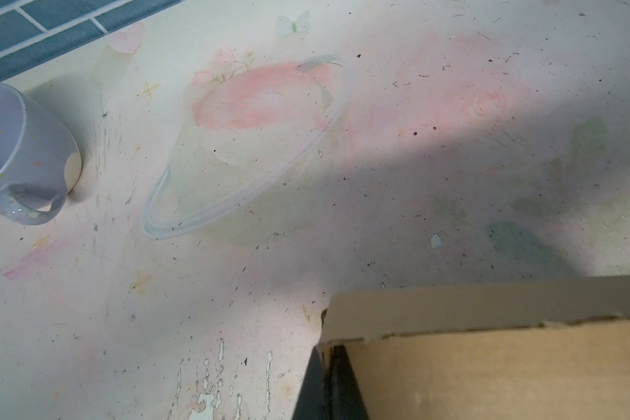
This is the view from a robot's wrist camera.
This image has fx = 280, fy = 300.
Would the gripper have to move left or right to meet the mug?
left
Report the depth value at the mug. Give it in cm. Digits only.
24.4
